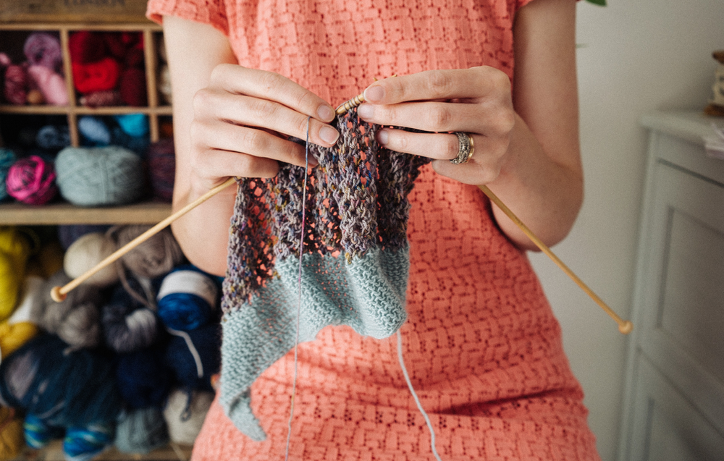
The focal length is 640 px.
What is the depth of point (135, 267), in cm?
91.9
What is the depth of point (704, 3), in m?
0.789
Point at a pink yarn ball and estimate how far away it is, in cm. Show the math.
Position in the image: (32, 181)
Edge pixels: (9, 171), (57, 192)
Size in the image = √((57 - 9)² + (192 - 171)²) = 52 px
Real size ≈ 7.0 cm
Depth = focal length · real size / size in the image = 640 · 7.0 / 52 = 86.2 cm
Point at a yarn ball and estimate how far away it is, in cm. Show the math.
Position in the image: (99, 176)
Edge pixels: (56, 172), (142, 179)
Size in the image = √((142 - 56)² + (179 - 172)²) = 86 px
Real size ≈ 11.5 cm
Depth = focal length · real size / size in the image = 640 · 11.5 / 86 = 85.6 cm
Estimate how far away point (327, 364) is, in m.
0.553
